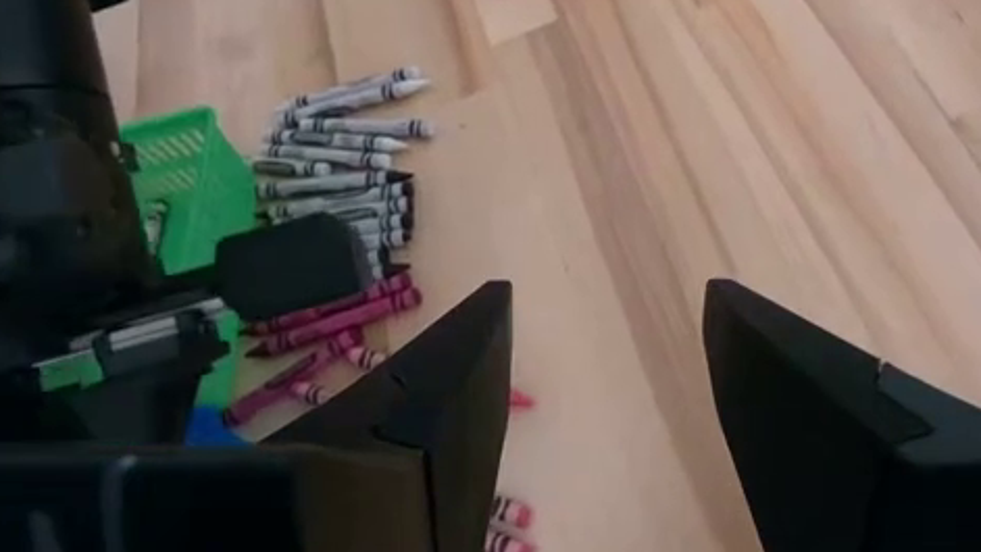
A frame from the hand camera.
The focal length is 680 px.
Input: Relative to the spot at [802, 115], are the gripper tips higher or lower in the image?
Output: lower
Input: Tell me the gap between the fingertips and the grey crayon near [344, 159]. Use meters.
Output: 0.284 meters
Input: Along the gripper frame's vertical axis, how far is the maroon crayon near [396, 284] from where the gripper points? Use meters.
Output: down 0.102 meters
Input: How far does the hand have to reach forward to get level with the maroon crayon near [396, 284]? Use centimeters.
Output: 19.2 centimeters
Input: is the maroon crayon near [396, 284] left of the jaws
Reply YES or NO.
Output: YES
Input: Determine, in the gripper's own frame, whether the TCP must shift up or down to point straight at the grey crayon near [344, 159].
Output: down
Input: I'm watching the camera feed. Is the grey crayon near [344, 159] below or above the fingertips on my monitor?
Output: above
